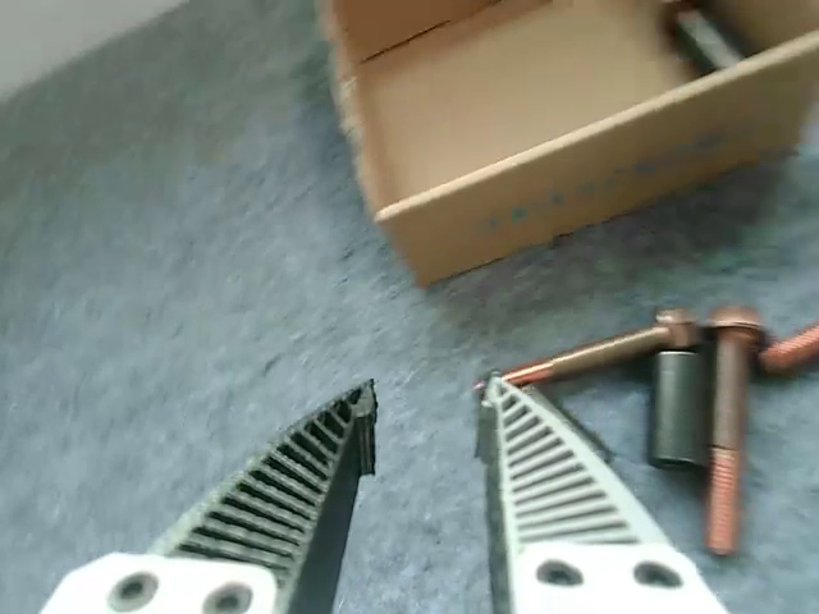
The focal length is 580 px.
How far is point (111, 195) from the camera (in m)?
0.337
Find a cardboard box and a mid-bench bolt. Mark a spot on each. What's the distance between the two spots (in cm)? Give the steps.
Cardboard box: pixel (576, 206), depth ≈ 21.0 cm
Mid-bench bolt: pixel (591, 360), depth ≈ 19.4 cm
Gap across the image ≈ 5.4 cm
Depth gap = 21.0 − 19.4 = 1.6 cm
Straight-line distance = √(gap across the image² + depth gap²) = √(5.4² + 1.6²) = 5.6 cm
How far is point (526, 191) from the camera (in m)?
0.195
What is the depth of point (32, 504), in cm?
25.8
